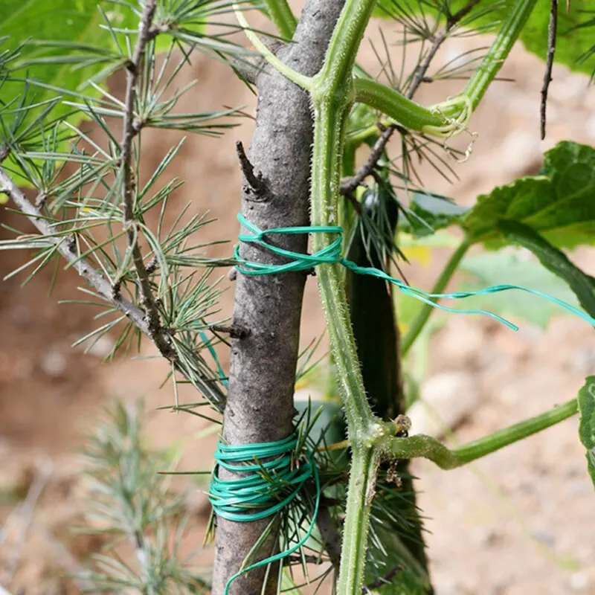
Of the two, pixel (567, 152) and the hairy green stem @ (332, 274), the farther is pixel (567, 152).
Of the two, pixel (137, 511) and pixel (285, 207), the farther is pixel (137, 511).
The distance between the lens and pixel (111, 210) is 33.3cm.
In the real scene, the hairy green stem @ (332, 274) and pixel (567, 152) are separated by 15.8cm, point to point.
